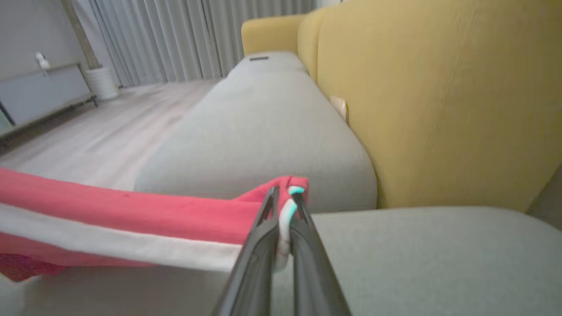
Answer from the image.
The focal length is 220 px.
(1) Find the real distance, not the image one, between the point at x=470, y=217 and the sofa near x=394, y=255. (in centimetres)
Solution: 14.5 cm.
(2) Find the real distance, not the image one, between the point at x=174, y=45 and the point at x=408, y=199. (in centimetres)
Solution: 373.6 cm.
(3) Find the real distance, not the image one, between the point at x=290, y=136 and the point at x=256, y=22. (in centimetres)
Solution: 239.9 cm.
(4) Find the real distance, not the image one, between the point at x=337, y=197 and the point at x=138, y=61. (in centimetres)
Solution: 392.7 cm.
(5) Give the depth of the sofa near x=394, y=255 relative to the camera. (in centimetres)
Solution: 23.4 cm.
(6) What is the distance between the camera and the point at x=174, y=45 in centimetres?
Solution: 307.9 cm.
